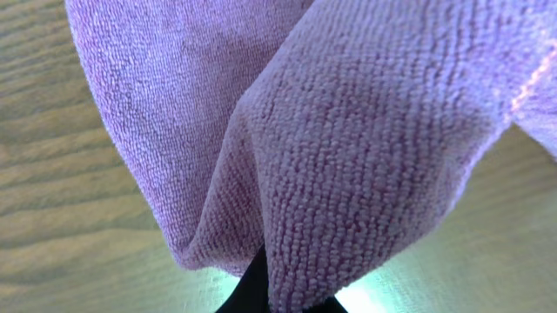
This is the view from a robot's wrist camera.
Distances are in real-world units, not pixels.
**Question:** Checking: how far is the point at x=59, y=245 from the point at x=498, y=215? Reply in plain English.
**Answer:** The distance is about 20.6 centimetres.

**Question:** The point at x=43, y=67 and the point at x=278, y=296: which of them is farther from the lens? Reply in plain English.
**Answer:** The farther one is the point at x=43, y=67.

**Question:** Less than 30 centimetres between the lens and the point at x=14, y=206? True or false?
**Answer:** True.

